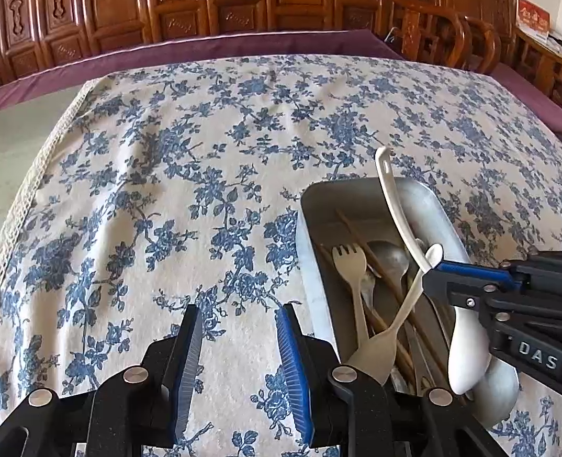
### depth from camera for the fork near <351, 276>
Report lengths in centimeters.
Around 23.3 cm

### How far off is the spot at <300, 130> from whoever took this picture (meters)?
Around 0.395 m

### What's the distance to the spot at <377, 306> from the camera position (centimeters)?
Around 24.0 cm

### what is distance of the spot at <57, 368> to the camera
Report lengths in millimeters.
Around 189 mm

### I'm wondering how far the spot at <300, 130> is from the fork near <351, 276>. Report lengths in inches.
Around 9.0 in

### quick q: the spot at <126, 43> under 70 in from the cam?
Yes

